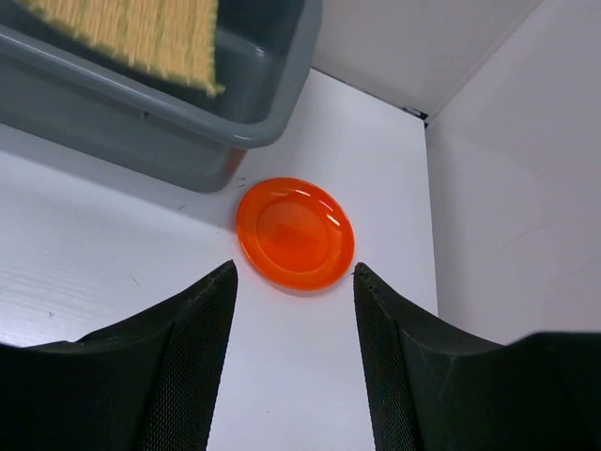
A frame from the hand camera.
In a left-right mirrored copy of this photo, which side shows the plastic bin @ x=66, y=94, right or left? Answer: right
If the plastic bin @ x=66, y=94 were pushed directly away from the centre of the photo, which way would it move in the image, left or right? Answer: left
